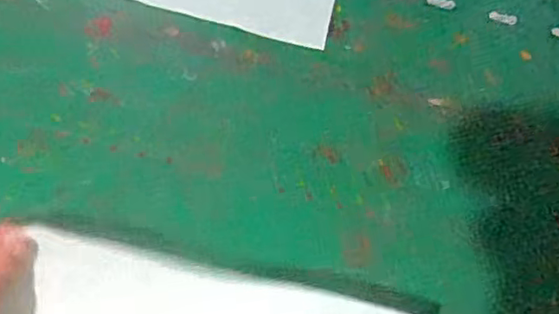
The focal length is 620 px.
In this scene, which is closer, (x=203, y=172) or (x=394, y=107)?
(x=203, y=172)

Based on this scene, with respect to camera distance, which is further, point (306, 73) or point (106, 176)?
point (306, 73)

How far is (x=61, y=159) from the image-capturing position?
608 mm

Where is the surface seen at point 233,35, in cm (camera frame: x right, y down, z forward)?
(-5.5, -14.1, 70.3)

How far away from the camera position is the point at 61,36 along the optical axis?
676mm

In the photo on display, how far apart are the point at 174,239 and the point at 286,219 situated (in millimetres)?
111

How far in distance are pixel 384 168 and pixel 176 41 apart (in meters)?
0.27

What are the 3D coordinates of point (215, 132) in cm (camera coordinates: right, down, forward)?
(-6.9, -2.7, 65.0)

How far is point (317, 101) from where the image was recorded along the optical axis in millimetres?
682

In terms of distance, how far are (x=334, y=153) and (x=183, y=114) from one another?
16.5 cm

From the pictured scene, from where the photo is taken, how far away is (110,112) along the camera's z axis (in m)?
0.64

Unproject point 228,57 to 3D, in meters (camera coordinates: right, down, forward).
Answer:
(-0.060, -0.114, 0.691)

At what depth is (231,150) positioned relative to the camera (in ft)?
2.11

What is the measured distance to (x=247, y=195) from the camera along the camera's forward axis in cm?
61.7

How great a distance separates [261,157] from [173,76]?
0.14 metres

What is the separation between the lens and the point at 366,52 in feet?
2.35

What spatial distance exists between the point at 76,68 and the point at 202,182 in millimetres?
196

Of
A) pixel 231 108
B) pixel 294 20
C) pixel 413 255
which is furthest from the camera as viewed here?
pixel 294 20

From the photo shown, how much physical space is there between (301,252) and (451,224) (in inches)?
6.13

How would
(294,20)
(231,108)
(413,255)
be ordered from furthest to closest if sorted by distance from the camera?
1. (294,20)
2. (231,108)
3. (413,255)

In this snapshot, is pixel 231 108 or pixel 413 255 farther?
pixel 231 108

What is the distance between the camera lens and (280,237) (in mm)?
593

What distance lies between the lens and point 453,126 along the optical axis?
2.293 feet
